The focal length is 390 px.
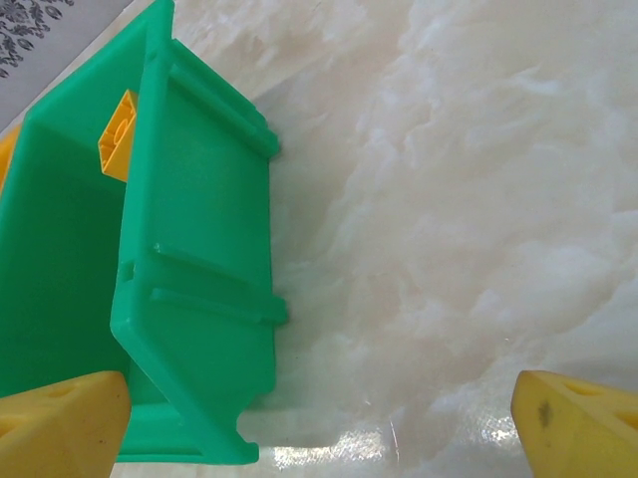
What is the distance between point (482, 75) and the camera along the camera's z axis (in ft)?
0.52

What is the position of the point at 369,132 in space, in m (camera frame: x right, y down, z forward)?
(0.023, -0.051, 0.182)

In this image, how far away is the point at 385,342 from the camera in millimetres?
148

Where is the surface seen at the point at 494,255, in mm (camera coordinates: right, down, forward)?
(61, 4, 135)

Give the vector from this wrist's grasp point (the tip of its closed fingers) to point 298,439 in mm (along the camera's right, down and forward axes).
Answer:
(-9, 43, 62)

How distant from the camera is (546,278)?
12.4 centimetres

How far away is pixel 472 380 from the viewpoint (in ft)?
0.42

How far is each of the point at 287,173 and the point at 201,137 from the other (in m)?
0.05

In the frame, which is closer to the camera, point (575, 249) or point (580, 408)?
point (580, 408)

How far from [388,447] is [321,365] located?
1.55 inches

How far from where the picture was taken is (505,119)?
0.15 meters

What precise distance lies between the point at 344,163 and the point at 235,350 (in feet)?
0.32

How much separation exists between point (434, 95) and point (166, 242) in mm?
125

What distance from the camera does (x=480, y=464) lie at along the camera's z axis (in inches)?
4.68

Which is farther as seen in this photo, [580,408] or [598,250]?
[598,250]

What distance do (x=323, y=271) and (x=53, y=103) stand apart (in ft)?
0.54

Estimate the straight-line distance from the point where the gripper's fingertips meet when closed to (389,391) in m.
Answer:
0.06

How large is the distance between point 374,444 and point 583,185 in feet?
0.37

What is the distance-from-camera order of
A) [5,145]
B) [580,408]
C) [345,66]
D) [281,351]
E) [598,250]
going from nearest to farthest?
[580,408], [598,250], [281,351], [345,66], [5,145]

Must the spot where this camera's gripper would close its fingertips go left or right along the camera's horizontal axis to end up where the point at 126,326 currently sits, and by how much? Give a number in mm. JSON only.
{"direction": "left", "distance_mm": 54}

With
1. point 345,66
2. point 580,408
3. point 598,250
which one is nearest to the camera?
point 580,408

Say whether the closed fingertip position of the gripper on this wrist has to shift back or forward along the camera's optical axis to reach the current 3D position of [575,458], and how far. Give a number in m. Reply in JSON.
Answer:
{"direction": "back", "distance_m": 0.021}

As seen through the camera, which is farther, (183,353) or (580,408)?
(183,353)

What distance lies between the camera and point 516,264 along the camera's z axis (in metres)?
0.13

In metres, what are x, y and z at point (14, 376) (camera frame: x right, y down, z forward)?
(-0.134, 0.059, 0.171)

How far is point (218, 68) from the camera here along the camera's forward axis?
0.27 m

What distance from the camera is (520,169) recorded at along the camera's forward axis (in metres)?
0.14
